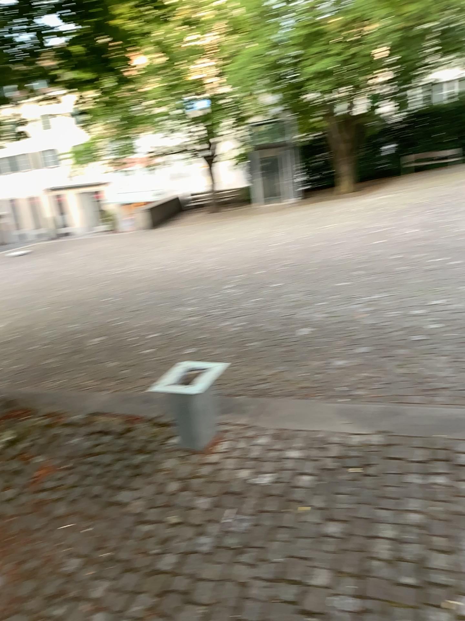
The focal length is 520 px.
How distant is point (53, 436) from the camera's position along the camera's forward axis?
312 cm

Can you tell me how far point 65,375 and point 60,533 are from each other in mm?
2593

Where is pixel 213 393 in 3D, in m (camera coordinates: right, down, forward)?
(-0.11, 0.47, 2.88)

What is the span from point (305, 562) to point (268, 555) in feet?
0.49

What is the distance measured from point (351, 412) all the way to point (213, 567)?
1.39 metres

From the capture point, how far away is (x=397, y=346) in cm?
430

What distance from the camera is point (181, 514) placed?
7.75 feet

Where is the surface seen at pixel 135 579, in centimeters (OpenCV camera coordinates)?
(-38, 106, 203)

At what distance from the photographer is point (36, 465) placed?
2863 mm

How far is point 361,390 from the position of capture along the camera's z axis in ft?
11.8

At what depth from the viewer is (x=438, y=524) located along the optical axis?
208 centimetres

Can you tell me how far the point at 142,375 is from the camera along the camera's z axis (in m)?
4.84

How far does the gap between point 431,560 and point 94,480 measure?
165 cm

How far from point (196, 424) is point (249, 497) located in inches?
22.1

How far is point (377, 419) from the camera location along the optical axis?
2.94 meters

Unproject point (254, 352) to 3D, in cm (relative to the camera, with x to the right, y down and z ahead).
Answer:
(19, 40, 481)

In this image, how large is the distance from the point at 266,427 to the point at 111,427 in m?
0.96

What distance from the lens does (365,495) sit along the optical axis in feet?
7.59
